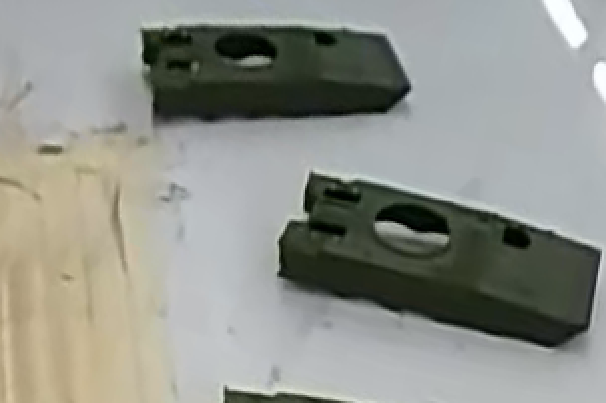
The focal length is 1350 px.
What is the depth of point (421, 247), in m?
0.45
